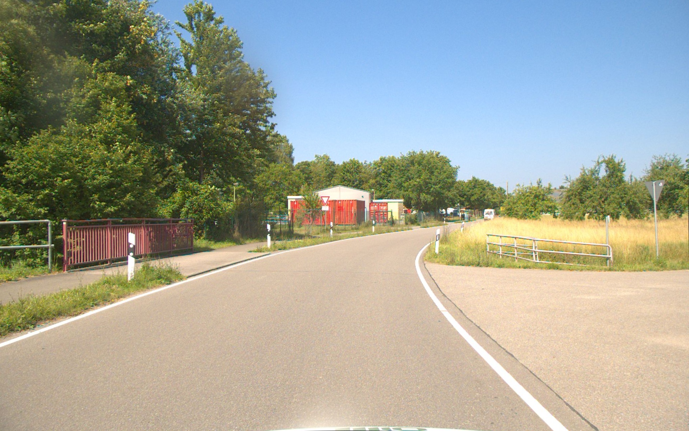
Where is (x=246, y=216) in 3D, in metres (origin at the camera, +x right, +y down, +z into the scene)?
(-6.65, 0.24, 37.28)

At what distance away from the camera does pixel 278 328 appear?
7.78m

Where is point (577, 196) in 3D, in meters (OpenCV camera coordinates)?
(25.86, -1.70, 65.89)

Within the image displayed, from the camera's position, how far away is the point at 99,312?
893 centimetres

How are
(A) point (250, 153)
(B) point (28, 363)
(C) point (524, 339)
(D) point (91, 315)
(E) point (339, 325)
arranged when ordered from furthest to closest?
(A) point (250, 153) → (D) point (91, 315) → (E) point (339, 325) → (C) point (524, 339) → (B) point (28, 363)

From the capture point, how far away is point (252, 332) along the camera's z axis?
24.7 ft

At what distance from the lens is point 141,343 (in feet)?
22.4

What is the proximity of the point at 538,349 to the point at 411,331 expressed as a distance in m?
1.69

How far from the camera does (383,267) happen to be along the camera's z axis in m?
17.4

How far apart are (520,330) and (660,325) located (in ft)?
6.73

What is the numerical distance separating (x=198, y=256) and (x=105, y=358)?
45.0 feet

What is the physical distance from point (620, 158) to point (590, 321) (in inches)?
2450

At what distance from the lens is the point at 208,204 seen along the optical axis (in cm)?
2734

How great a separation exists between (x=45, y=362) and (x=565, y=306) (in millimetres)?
8152

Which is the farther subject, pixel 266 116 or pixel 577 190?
pixel 577 190

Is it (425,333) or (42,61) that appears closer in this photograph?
(425,333)

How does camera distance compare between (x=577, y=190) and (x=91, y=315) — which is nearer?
(x=91, y=315)

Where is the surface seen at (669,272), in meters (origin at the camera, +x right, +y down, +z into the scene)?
(9.30, 1.68, 16.90)

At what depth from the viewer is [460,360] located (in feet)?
20.3

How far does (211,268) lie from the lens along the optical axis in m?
15.7

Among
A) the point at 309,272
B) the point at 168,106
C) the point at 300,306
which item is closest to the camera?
the point at 300,306

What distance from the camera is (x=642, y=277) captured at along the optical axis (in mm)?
14997

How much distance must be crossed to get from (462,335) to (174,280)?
24.4 feet
